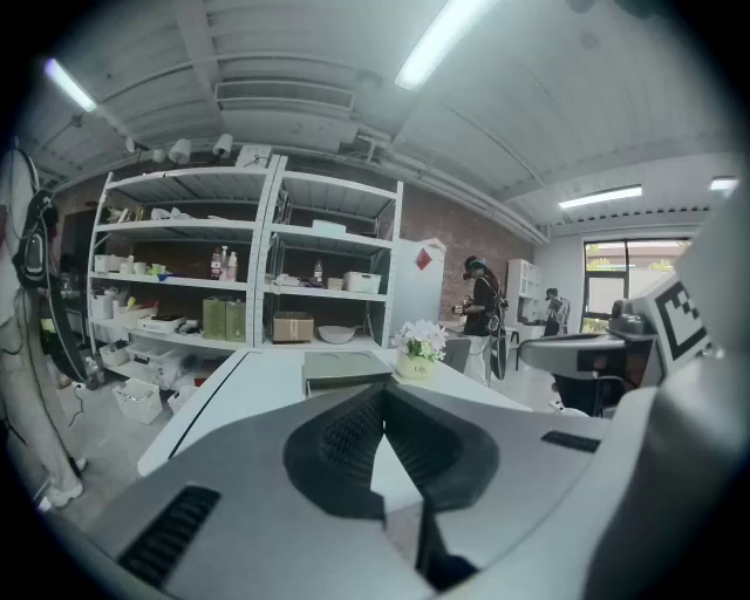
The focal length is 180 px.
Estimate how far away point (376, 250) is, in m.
1.54
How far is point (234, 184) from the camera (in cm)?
107.1
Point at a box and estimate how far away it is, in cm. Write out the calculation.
Pixel: (290, 326)
Edges: (273, 326), (313, 326)
Size in pixels = 313 - 273 = 40 px
True size ≈ 27.6 cm
Distance = focal length * true size / size in pixels = 180 * 27.6 / 40 = 124.2 cm
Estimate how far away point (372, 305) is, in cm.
180.5
